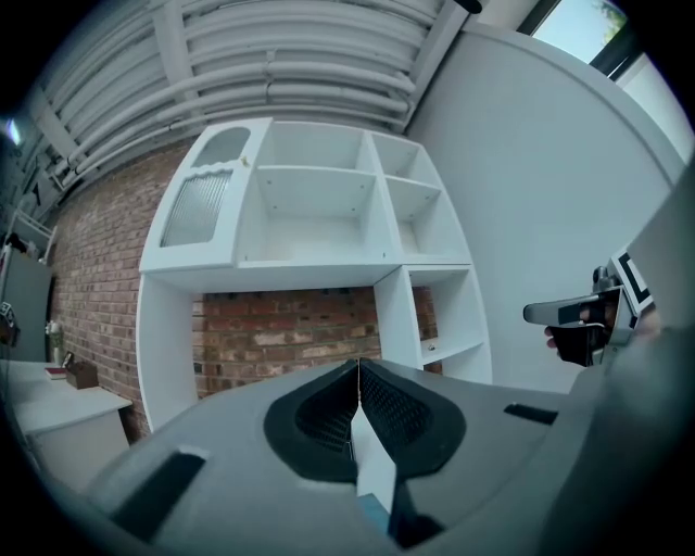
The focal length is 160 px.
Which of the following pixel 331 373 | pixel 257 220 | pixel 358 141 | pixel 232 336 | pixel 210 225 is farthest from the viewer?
pixel 358 141

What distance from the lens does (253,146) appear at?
397 millimetres

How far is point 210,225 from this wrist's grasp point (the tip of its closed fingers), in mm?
435

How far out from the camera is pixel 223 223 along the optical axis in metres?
0.314

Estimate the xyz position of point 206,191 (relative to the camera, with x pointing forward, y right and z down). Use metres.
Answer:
(0.331, -0.391, -0.236)

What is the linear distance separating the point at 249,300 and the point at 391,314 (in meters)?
0.527

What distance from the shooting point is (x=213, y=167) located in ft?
1.136

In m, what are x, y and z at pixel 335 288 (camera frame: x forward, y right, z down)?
(0.666, -0.064, 0.041)

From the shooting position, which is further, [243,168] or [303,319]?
[303,319]

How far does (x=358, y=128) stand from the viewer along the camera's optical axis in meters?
0.571

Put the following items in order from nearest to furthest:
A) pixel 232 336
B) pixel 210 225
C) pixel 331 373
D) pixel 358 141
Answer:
pixel 331 373 → pixel 210 225 → pixel 232 336 → pixel 358 141

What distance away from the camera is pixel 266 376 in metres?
0.517

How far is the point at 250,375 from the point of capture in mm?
504

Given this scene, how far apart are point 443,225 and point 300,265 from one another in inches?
21.83

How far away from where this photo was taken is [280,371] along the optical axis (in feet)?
1.750

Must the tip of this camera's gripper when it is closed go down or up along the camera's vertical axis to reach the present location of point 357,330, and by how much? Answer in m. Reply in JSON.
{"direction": "down", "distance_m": 0.157}

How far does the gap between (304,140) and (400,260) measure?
66.0 cm

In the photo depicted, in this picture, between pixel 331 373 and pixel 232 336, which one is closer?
pixel 331 373

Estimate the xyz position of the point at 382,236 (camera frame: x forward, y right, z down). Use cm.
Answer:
(48.0, 9.6, -12.7)

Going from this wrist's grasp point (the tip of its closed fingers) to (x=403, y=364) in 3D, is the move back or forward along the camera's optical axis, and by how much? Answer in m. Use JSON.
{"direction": "forward", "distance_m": 0.304}

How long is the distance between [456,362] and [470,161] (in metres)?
1.026

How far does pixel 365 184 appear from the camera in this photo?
521 mm

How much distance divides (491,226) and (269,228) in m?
1.016

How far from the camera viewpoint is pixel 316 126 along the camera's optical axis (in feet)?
1.729

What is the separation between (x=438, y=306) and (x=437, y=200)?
1.447ft

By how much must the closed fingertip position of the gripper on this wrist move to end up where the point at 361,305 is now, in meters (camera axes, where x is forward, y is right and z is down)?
(0.560, 0.034, 0.060)

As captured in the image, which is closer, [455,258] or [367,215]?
[455,258]
